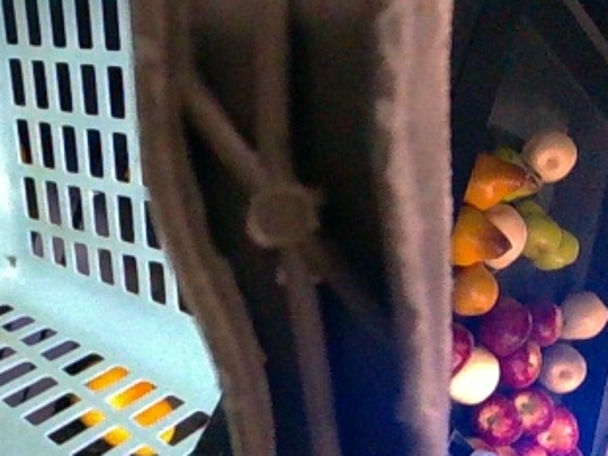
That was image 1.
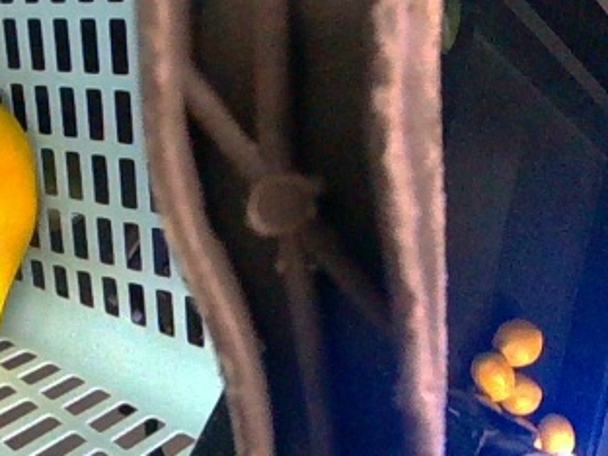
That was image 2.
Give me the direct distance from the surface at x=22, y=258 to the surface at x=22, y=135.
roughly 6.1cm
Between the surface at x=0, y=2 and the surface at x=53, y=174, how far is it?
roughly 7.0cm
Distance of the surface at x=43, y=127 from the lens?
roughly 29.6cm
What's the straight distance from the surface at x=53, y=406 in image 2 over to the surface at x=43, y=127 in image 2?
roughly 11.1cm
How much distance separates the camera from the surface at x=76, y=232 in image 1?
roughly 33.1cm
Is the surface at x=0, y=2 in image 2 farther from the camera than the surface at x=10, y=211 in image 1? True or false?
false
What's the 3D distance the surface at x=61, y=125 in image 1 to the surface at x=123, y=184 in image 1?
roughly 3.8cm
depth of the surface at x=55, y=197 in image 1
roughly 33.1cm
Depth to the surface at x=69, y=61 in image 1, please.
roughly 29.7cm
